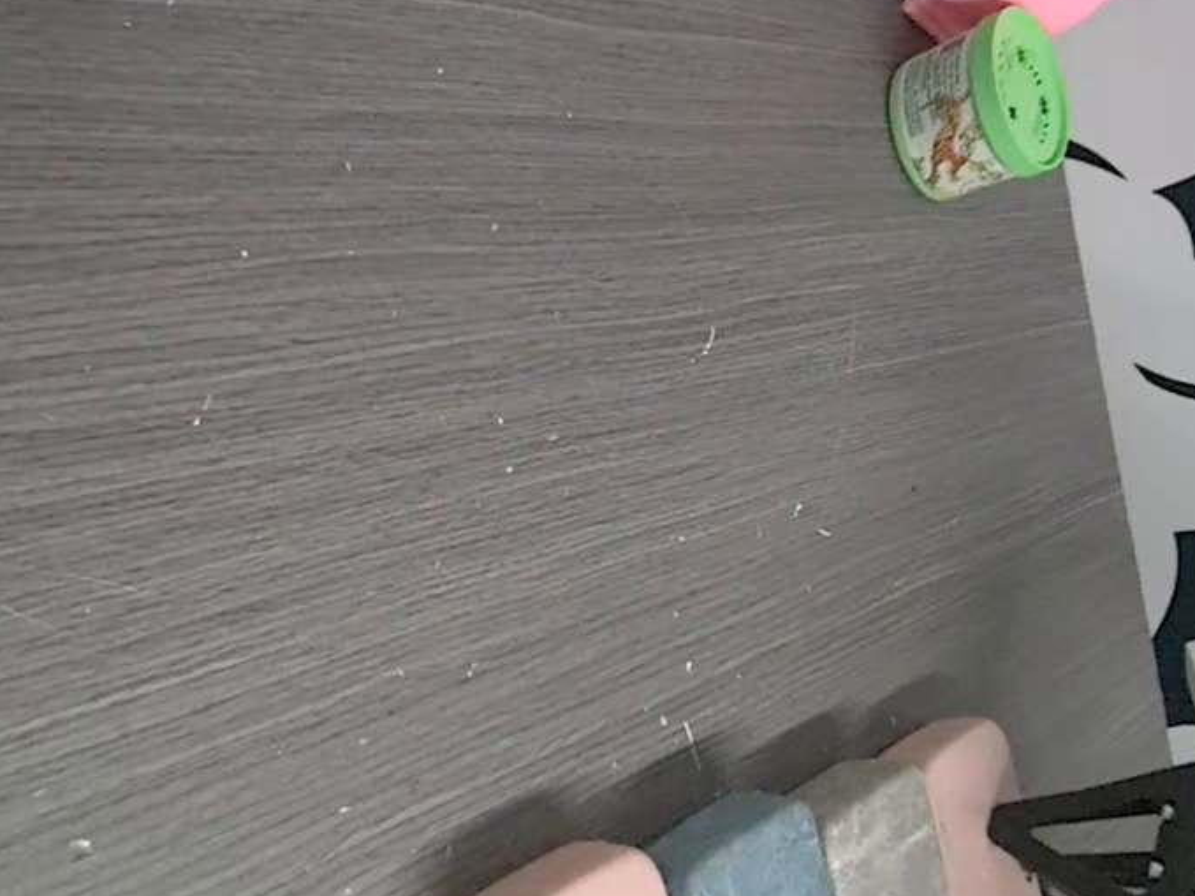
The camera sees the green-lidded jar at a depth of 0.504 metres.
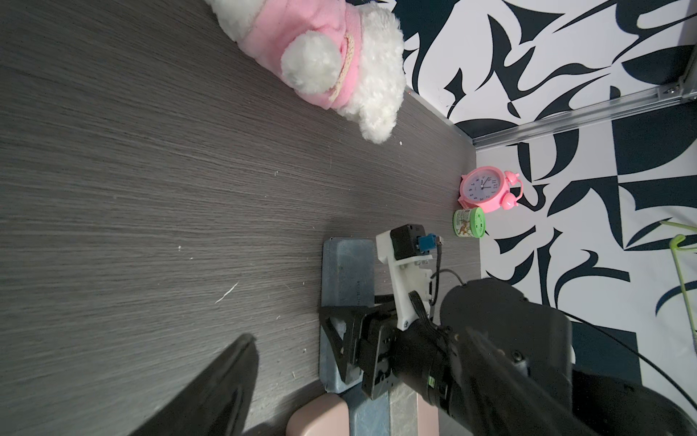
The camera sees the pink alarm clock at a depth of 0.595 metres.
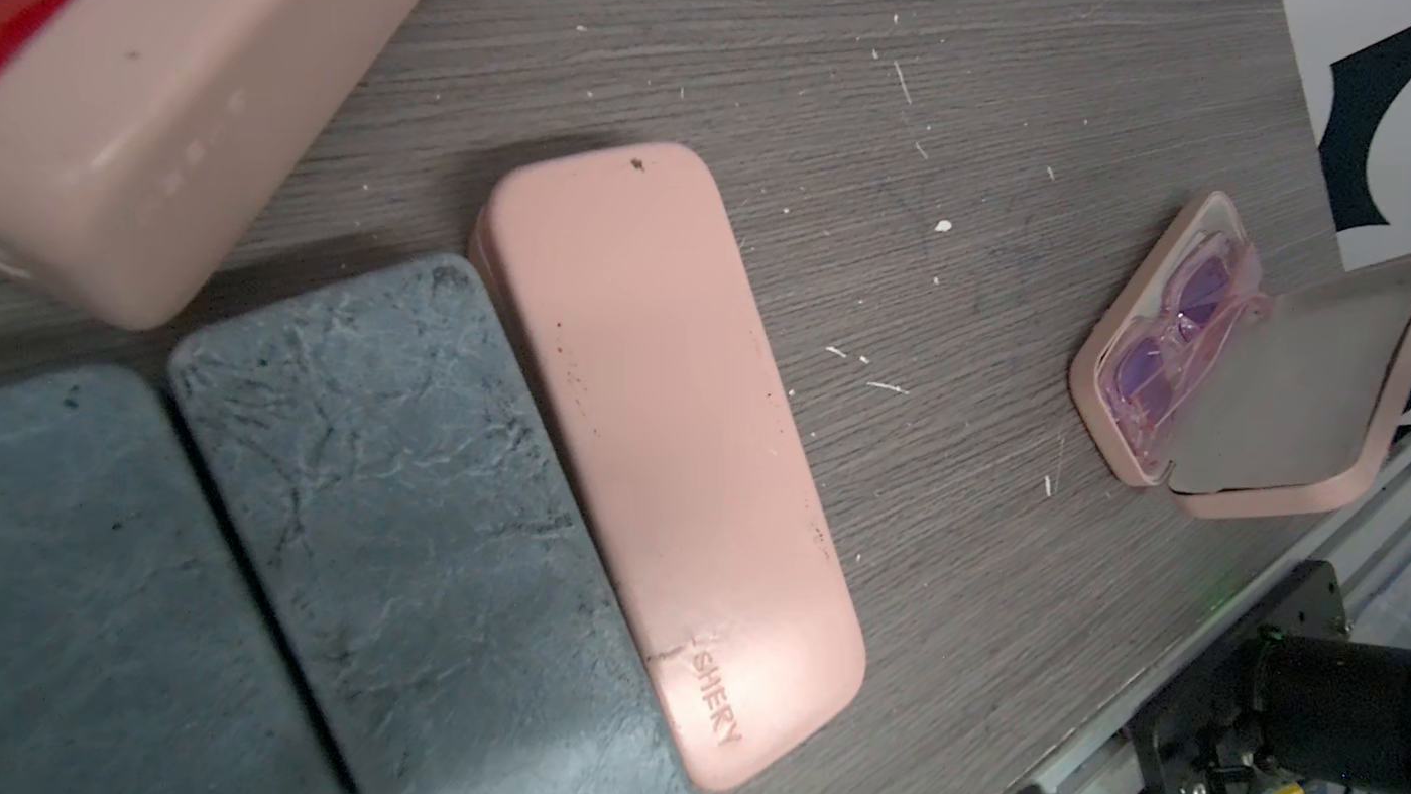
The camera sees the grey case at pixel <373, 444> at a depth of 0.143 metres.
